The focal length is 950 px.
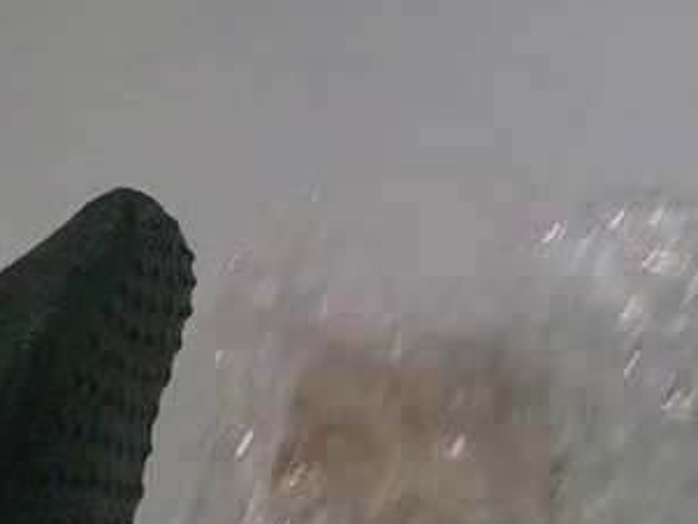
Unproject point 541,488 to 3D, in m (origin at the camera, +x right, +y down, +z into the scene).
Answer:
(0.033, 0.038, 0.164)

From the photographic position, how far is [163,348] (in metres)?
0.101

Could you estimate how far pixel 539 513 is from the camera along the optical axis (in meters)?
0.161

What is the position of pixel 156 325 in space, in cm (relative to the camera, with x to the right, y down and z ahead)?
(-1.9, 0.6, 9.8)

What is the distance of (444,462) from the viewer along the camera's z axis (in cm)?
17.2

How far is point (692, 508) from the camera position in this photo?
0.515 ft

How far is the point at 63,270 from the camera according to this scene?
0.267 ft

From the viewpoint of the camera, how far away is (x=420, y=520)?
0.166m

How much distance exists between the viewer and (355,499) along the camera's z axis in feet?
0.567

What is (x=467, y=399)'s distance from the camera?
17.9 cm

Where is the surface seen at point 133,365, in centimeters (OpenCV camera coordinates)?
(-2.0, 0.9, 9.1)

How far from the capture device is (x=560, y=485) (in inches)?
6.41
